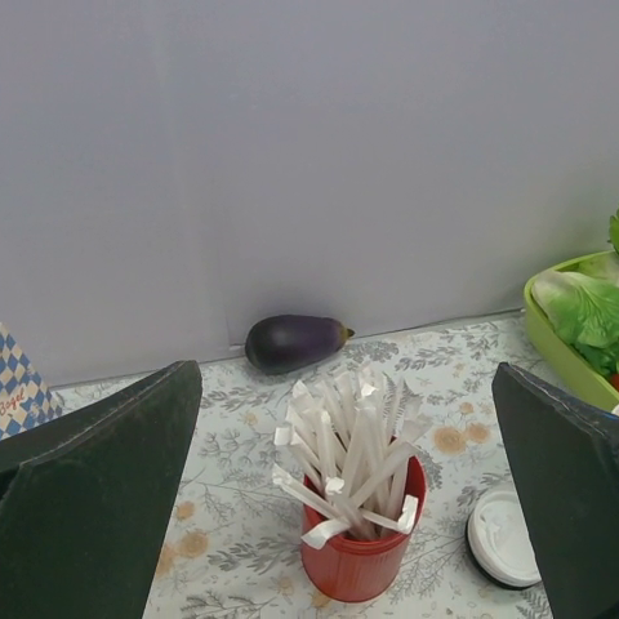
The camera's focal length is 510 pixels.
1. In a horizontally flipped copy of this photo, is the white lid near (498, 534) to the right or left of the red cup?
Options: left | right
left
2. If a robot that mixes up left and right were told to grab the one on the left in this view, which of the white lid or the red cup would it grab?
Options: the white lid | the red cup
the white lid
